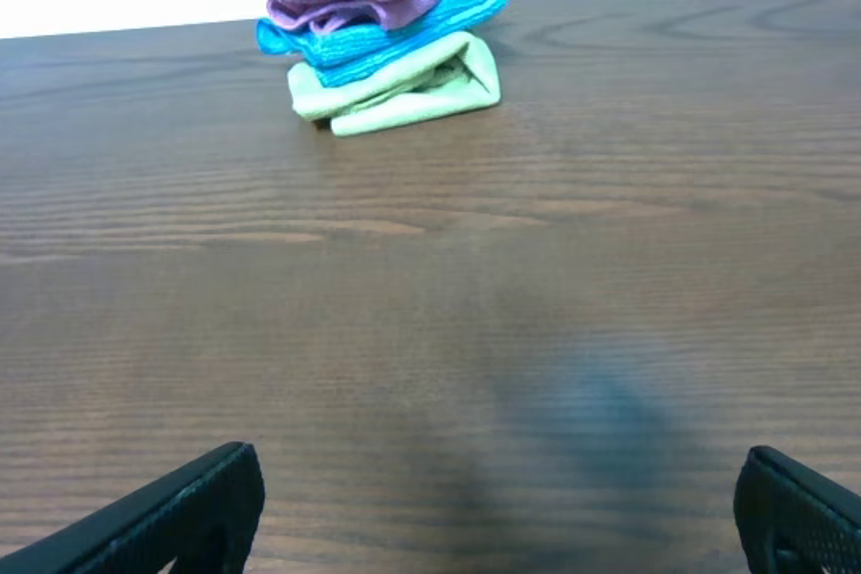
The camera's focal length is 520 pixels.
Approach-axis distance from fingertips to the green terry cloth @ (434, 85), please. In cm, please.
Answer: 34.8 centimetres
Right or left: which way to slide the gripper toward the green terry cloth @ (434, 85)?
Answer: left
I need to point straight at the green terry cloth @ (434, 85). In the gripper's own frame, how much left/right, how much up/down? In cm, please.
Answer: left by 4.4 centimetres; up by 3.8 centimetres
